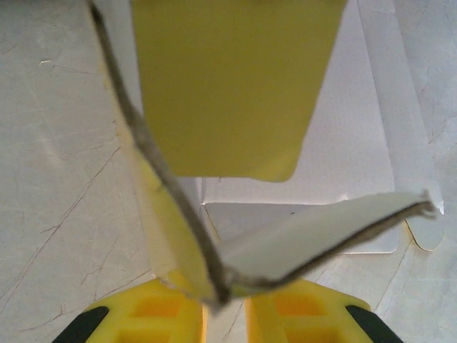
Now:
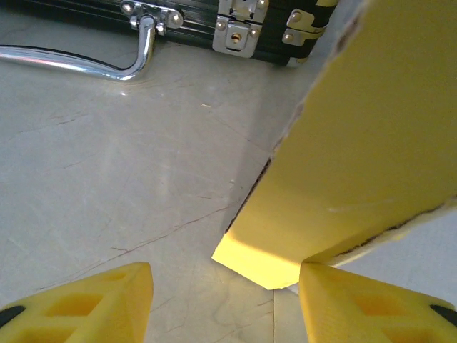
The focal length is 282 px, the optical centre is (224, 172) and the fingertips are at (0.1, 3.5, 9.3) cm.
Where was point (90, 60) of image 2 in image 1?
out of view
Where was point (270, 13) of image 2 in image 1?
out of view
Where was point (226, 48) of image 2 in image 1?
out of view
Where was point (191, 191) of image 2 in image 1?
[83, 148]
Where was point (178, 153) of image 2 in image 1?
[47, 121]
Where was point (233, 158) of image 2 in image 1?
[103, 100]
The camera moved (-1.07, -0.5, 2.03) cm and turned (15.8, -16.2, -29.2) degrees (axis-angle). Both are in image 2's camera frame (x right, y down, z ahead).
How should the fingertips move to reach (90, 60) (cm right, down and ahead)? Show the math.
In image 1: out of view, so can't triangulate
Estimated depth ≈ 16.2 cm
Right of the camera = (x − centre x) × depth / focal length = (90 − 224) × 16.2 / 282 = -7.7 cm
Down from the camera = (y − centre y) × depth / focal length = (60 − 172) × 16.2 / 282 = -6.4 cm
Offset = (right, down, depth) − fingertips = (-7.7, -6.4, 16.2) − (0.1, 3.5, 9.3) = (-7.8, -9.9, 6.9) cm
Between the fingers? no
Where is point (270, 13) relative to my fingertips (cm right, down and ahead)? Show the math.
In image 1: out of view, so can't triangulate
Estimated depth ≈ 15.7 cm
Right of the camera ≈ 2.6 cm
Down from the camera ≈ -9.0 cm
Offset = (right, down, depth) − fingertips = (2.6, -9.0, 15.7) − (0.1, 3.5, 9.3) = (2.5, -12.5, 6.4) cm
Between the fingers? no
